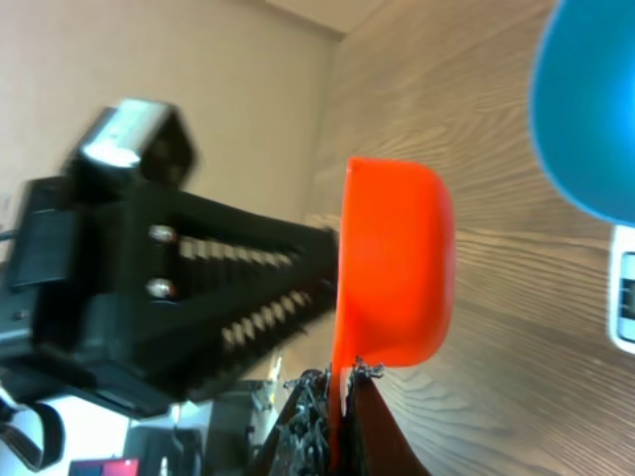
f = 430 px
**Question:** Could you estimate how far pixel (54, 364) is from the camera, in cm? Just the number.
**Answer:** 13.0

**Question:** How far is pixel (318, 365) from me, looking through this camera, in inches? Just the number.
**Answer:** 28.8

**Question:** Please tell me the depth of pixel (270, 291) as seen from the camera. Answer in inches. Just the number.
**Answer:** 5.8

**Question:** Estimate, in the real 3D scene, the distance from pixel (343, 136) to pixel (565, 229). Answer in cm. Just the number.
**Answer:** 52.7

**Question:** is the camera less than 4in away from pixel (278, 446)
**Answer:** yep

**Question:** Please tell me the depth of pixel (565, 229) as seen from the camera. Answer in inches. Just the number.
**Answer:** 12.7

